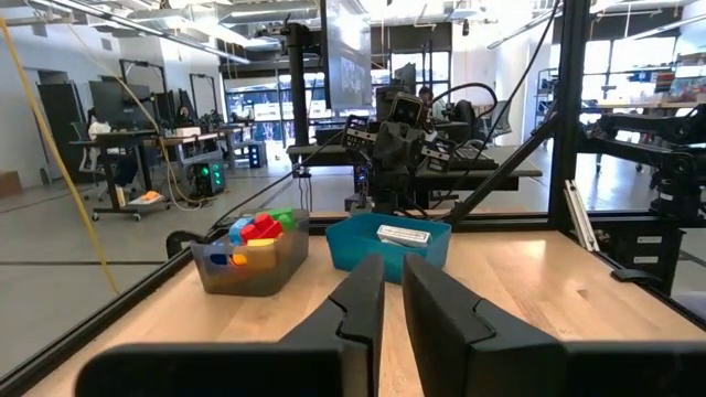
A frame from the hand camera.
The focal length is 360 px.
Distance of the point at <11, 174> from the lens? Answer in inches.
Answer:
197.6 inches.
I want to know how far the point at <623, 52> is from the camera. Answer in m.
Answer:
4.622 meters.
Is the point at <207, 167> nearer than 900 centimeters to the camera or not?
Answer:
Yes.
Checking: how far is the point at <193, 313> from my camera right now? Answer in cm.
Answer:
48.8 centimeters.
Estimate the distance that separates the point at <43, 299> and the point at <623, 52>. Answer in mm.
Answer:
6545 millimeters.
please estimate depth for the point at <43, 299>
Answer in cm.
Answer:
230.4 centimeters.
